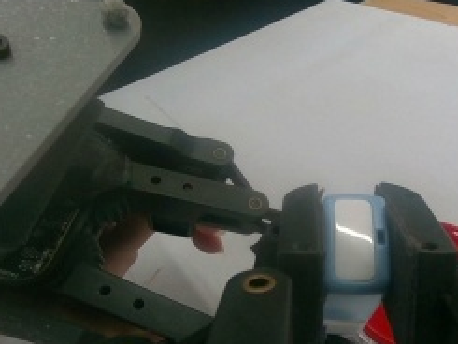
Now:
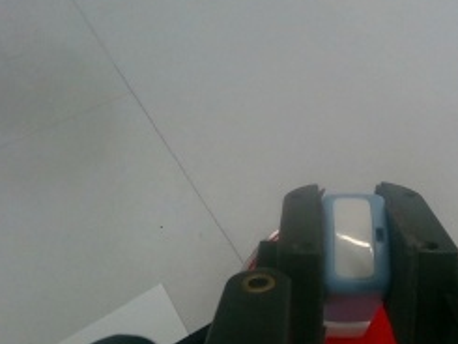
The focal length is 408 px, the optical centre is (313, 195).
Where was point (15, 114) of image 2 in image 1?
hidden
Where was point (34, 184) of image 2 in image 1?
[187, 248]
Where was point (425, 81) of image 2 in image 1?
[447, 140]
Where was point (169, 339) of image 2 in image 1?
hidden
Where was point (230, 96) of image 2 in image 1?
[309, 174]
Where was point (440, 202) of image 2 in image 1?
out of view
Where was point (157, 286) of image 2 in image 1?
hidden
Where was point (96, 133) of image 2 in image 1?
hidden
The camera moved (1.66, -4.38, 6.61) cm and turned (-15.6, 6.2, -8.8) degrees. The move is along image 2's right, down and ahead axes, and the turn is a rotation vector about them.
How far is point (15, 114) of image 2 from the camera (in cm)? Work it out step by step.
In image 1: hidden, so can't triangulate
Estimated depth: about 19.5 cm
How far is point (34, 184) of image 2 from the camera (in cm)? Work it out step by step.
In image 1: (187, 248)
Lens distortion: small
Without the rotation = (187, 248) rotated by (15.6, -6.2, 8.8) degrees = (137, 112)
Shift in x = 137 - 34 = 103 px
Pixels from centre = 137 - 313 = -176 px
Depth = (focal length * move right - pixels from centre * move ahead) / shift = (408 * 1.66 - (-176) * 6.61) / 103 = (677.28 - (-1163.36)) / 103 = 1840.64 / 103 = 17.9 cm
